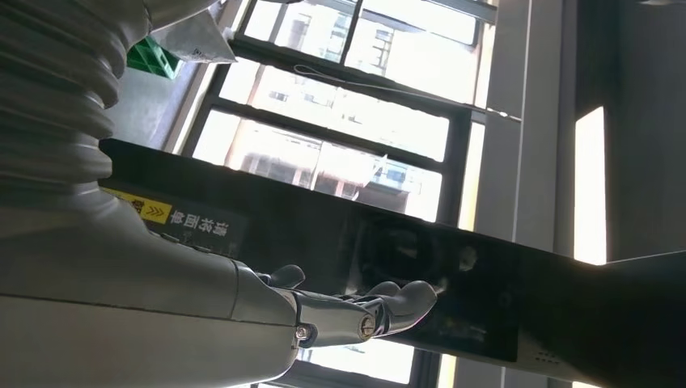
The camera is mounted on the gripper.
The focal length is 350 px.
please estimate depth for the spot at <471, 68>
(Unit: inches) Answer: 141.1
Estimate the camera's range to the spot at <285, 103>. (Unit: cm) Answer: 303.0
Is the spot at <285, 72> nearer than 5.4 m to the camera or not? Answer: Yes
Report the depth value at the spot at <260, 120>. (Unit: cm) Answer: 291.9
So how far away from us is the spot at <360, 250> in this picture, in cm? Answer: 40.6
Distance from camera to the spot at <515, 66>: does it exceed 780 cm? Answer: No
